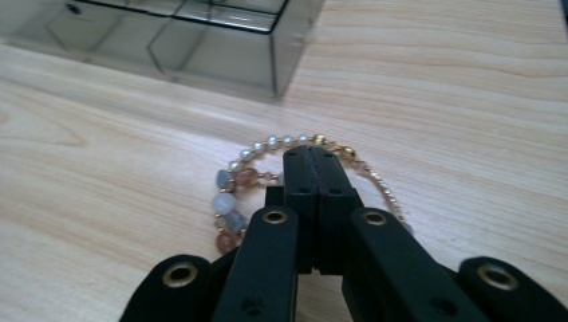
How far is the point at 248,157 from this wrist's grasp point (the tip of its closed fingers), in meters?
0.032

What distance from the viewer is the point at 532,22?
0.171 metres

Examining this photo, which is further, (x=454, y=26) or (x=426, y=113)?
(x=454, y=26)

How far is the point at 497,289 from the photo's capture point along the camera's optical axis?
0.053 m

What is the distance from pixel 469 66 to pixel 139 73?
181mm

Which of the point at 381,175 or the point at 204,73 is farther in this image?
the point at 204,73

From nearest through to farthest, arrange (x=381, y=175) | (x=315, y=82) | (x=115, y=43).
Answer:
(x=381, y=175) < (x=315, y=82) < (x=115, y=43)

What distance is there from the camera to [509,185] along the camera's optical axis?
0.395 feet

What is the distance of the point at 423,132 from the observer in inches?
5.33

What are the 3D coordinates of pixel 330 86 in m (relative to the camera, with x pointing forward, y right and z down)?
(0.152, 0.024, -0.039)

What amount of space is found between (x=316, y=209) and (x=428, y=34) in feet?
0.484

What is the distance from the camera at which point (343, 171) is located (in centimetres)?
8.9

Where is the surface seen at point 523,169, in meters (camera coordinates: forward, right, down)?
(0.124, 0.103, 0.004)

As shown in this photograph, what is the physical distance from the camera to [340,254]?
0.078 m

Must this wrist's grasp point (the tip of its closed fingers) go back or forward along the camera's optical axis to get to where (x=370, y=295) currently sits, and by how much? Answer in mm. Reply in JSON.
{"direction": "back", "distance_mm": 48}

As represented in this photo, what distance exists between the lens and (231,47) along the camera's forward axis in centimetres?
17.0

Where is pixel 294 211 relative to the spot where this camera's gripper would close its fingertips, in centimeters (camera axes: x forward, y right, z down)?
(-3.8, -0.6, 0.6)

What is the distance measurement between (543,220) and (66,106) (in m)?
0.225

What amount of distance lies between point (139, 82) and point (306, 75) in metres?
0.091

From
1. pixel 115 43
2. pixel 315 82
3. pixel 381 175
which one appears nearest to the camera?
pixel 381 175

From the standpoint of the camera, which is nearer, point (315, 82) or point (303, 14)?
point (315, 82)

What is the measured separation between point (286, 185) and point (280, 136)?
5.9 centimetres

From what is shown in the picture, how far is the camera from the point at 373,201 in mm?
114

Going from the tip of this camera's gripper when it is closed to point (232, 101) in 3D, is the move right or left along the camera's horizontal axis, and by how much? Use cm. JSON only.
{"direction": "left", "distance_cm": 3.5}

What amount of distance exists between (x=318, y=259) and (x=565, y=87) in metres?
0.161

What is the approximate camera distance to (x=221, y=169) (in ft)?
0.424

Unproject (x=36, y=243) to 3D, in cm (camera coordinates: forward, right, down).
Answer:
(11.5, -9.8, 3.3)
